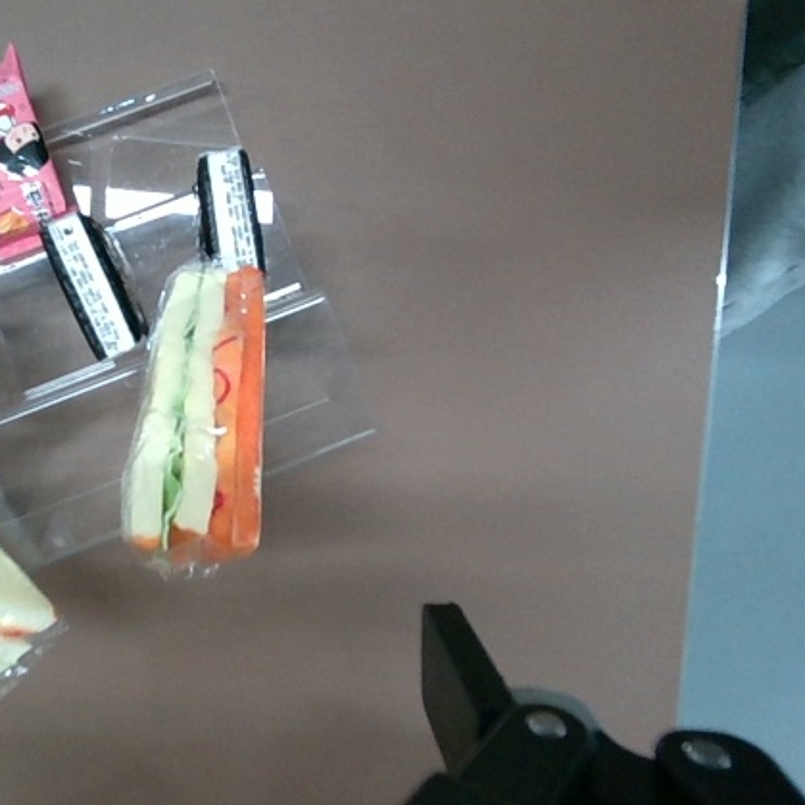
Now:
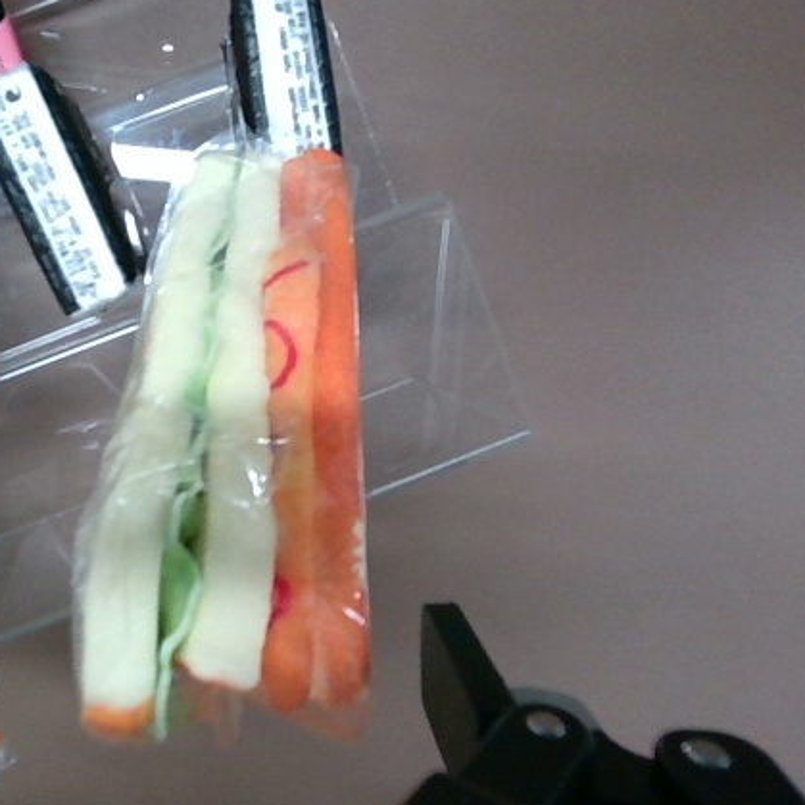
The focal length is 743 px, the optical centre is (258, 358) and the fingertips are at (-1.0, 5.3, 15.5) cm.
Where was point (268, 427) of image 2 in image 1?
[214, 422]
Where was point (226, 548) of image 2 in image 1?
[193, 477]
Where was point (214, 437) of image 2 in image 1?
[187, 426]
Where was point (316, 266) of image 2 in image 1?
[241, 339]
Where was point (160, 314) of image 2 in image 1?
[159, 366]
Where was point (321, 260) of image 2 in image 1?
[244, 336]
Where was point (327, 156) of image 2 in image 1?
[253, 270]
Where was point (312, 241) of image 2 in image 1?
[240, 324]
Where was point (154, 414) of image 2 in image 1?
[158, 416]
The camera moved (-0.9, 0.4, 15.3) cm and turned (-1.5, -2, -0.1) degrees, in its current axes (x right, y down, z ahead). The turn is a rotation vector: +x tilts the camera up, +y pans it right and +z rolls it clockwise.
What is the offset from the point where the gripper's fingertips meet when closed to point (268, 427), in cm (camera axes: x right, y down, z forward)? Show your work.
Same point in image 1: (214, 422)
Lens distortion: small
Without the rotation = (214, 422) rotated by (1.5, 2, 0.1) degrees = (240, 402)
Parallax in x = 240 − 268 = -28 px
Pixels from centre = 240 − 258 = -18 px
Depth = (focal length × move right − pixels from centre × move ahead) ÷ parallax = (743 × (-0.9) − (-18) × 15.3) ÷ (-28) = (-668.7 − (-275.4)) ÷ (-28) = -393.3 ÷ (-28) = 14.0 cm
Right of the camera = (x − centre x) × depth ÷ focal length = (268 − 258) × 14.0 ÷ 743 = 0.2 cm
Down from the camera = (y − centre y) × depth ÷ focal length = (427 − 358) × 14.0 ÷ 743 = 1.3 cm
Offset = (right, down, depth) − fingertips = (0.2, 1.3, 14.0) − (-1.0, 5.3, 15.5) = (1.2, -4.0, -1.5) cm
Is that point where the fingertips would close? no
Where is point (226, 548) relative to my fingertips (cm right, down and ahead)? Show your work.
Same point in image 1: (193, 477)
Lens distortion: small
Without the rotation = (193, 477) rotated by (1.5, 2, 0.1) degrees = (219, 457)
Parallax in y = 457 − 548 = -91 px
Pixels from centre = 457 − 358 = 99 px
Depth = (focal length × move down − pixels from centre × move ahead) ÷ parallax = (743 × 0.4 − 99 × 15.3) ÷ (-91) = (297.2 − 1514.7) ÷ (-91) = -1217.5 ÷ (-91) = 13.4 cm
Right of the camera = (x − centre x) × depth ÷ focal length = (226 − 258) × 13.4 ÷ 743 = -0.6 cm
Down from the camera = (y − centre y) × depth ÷ focal length = (548 − 358) × 13.4 ÷ 743 = 3.4 cm
Offset = (right, down, depth) − fingertips = (-0.6, 3.4, 13.4) − (-1.0, 5.3, 15.5) = (0.4, -1.9, -2.1) cm
Is that point where the fingertips would close? no
